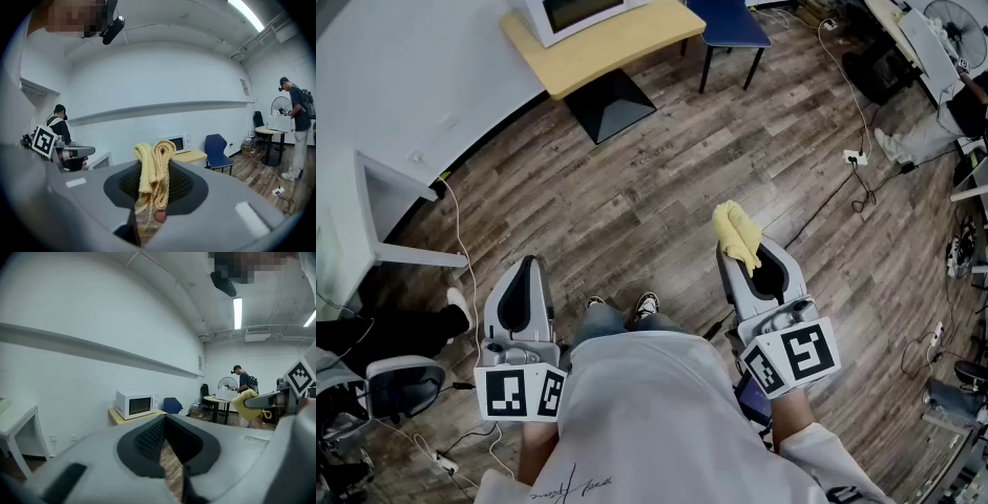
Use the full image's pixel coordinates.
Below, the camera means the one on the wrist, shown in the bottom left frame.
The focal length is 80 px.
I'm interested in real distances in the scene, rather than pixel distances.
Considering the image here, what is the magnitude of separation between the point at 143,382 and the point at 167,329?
121.2 centimetres

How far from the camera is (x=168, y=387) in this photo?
189.7 cm

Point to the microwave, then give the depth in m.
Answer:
[134, 403], 0.835 m

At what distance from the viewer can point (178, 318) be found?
6.422 ft

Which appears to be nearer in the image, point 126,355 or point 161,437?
point 161,437

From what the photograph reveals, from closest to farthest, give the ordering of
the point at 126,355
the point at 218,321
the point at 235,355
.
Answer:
1. the point at 126,355
2. the point at 218,321
3. the point at 235,355

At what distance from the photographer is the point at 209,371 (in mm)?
3500

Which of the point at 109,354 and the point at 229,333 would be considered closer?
the point at 109,354

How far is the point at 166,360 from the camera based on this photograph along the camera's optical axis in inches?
63.38

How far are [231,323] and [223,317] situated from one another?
20.69 inches

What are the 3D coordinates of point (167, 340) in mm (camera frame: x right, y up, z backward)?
(178, 756, -1613)

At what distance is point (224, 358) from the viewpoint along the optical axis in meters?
3.043

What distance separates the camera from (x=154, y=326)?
1365mm

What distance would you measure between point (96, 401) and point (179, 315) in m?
2.738

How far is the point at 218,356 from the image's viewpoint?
325.0 centimetres

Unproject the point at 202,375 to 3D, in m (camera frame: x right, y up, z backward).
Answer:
(1.922, 0.075, -3.406)

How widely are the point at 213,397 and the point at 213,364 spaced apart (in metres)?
1.898

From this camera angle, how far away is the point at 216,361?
329.6cm
